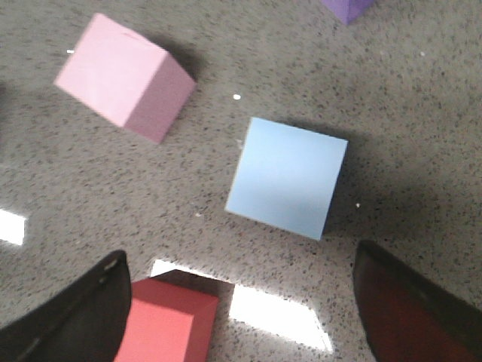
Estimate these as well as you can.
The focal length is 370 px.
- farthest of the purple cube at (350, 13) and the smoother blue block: purple cube
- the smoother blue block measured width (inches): 2
